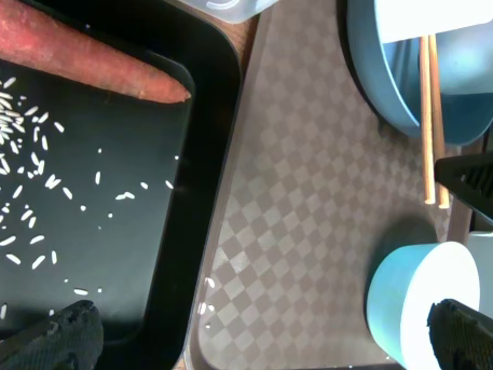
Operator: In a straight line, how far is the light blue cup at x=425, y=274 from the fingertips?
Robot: 22.2 cm away.
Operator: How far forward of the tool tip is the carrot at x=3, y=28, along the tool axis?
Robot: 8.6 cm.
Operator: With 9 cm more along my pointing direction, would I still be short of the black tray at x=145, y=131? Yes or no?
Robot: yes
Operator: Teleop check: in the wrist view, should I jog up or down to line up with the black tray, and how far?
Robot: Looks like 1.8 cm up.
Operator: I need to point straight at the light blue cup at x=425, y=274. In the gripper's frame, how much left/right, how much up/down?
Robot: Move 12.8 cm right and 10.5 cm down.
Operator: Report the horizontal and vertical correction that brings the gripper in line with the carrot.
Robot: About 10.5 cm left and 7.1 cm up.
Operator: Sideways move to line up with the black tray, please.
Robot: Roughly 6.5 cm left for the black tray.
